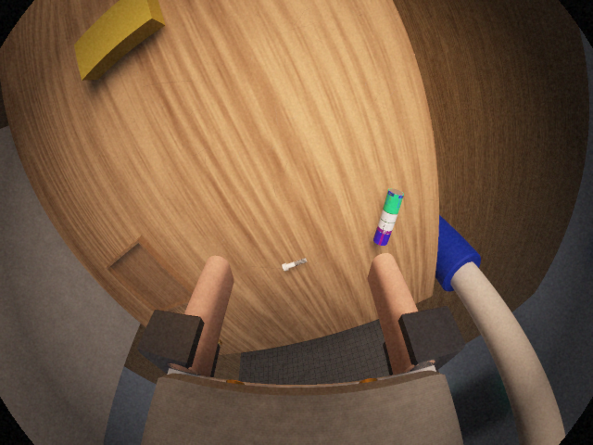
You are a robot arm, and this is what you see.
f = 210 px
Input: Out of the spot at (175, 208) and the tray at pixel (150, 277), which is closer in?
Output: the spot at (175, 208)
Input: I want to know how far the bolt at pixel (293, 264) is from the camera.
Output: 0.254 m
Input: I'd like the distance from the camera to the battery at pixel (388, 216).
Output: 0.215 m
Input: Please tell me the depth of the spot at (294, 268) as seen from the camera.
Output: 0.267 m
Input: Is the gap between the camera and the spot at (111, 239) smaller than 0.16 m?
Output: no
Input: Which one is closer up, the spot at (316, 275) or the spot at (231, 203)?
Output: the spot at (231, 203)
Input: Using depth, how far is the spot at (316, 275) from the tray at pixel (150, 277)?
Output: 0.247 m
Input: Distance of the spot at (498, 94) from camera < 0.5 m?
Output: no
